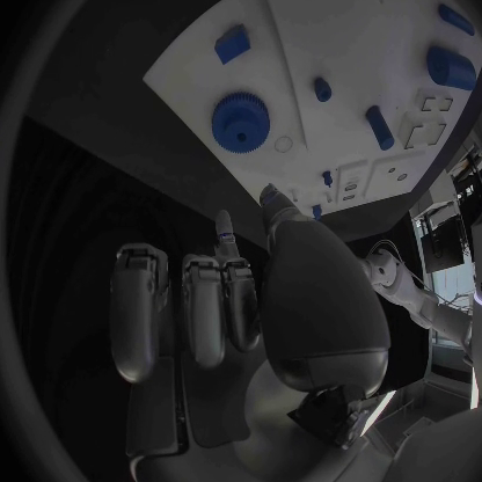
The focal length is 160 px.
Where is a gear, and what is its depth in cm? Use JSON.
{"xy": [241, 119], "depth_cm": 12.9}
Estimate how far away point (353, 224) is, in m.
0.484
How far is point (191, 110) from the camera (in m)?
0.128
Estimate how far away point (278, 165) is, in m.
0.217
